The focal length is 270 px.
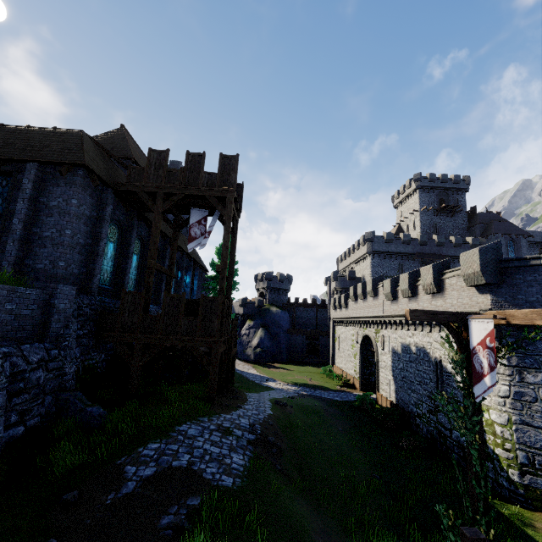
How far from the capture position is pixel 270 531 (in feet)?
20.9

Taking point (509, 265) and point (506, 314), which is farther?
point (509, 265)

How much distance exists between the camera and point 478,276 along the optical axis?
44.6 ft

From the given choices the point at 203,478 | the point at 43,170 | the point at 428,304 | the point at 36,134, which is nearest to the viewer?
the point at 203,478

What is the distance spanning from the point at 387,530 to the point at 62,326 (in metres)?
14.3

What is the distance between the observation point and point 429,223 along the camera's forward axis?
5456 centimetres

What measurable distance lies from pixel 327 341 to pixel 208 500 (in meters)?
47.7

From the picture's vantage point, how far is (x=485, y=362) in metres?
6.70

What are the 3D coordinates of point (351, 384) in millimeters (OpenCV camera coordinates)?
(10050, 14197, 34031)

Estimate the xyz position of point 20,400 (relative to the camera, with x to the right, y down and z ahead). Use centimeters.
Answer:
(-788, 407, 853)

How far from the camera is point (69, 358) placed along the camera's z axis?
10914 millimetres

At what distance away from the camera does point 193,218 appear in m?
17.1

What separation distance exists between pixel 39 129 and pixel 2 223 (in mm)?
6290

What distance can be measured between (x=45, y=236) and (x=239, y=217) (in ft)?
33.1

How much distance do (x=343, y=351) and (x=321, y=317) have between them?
2074 cm

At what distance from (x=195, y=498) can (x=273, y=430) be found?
17.4ft

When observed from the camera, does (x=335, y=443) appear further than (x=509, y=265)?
Yes

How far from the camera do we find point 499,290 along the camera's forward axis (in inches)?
525

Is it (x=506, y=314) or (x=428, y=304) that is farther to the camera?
(x=428, y=304)

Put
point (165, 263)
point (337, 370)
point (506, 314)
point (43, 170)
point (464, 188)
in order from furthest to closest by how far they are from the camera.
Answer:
point (464, 188), point (337, 370), point (165, 263), point (43, 170), point (506, 314)

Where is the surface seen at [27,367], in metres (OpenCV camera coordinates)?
(-8.02, 3.20, 8.93)

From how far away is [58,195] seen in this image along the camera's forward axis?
12.8 meters

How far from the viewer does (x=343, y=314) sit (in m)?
38.7
